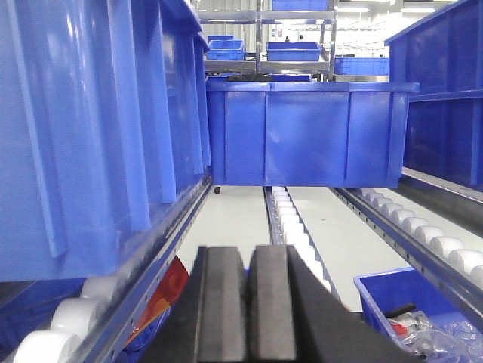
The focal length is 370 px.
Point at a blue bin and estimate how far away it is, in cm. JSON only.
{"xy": [314, 134], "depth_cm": 62.1}
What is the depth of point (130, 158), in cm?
23.6
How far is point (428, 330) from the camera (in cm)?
99.4
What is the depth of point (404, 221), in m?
0.43
